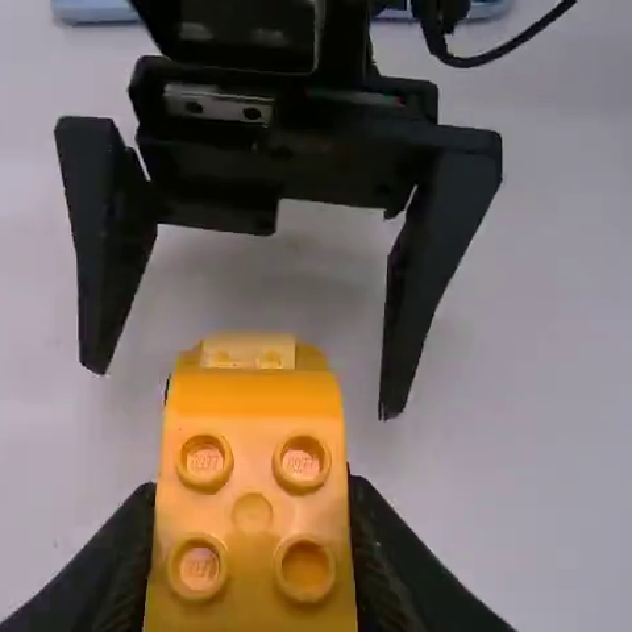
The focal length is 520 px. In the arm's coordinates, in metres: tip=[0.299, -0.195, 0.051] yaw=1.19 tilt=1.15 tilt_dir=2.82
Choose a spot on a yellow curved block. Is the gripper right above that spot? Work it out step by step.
Yellow curved block: at (253, 489)
Going straight down, the gripper lands at: (253, 507)
Error right in the picture ≈ 0.001 m
Error up in the picture ≈ 0.000 m
Picture right, in the arm's axes = (cos(yaw), sin(yaw)) = (cos(1.19), sin(1.19)) = (0.372, 0.928)
Picture up, in the arm's axes = (-sin(yaw), cos(yaw)) = (-0.928, 0.372)
Move = error right × picture right + error up × picture up = 0.001 × (0.372, 0.928) + 0.000 × (-0.928, 0.372) = (0.000, 0.001) m
Target = tip + move = (0.299, -0.195) + (0.000, 0.001) = (0.299, -0.194) m
Distance to move = √(0.000² + 0.001²) = 0.001 m
Lined up (within 0.02 m)? 0.001 < 0.02, so yes
